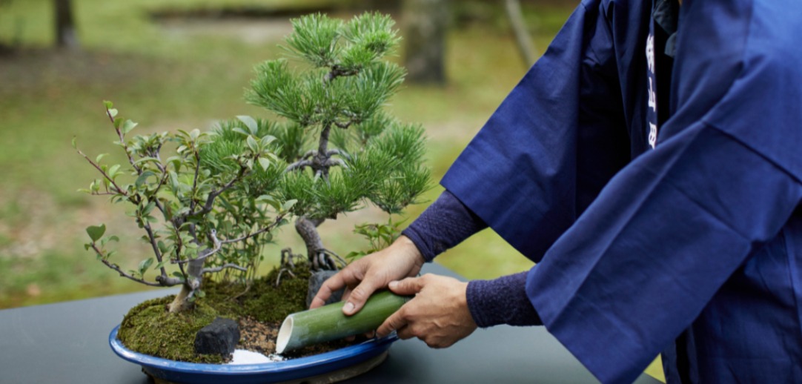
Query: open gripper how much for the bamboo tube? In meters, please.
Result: 0.05
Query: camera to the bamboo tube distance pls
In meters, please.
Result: 1.68
